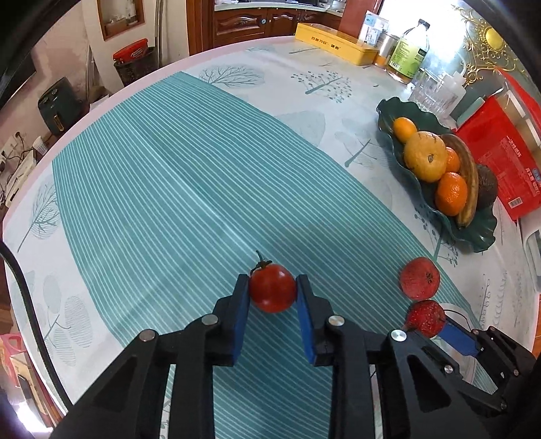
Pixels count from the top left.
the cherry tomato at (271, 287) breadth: 2.9cm
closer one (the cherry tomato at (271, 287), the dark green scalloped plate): the cherry tomato
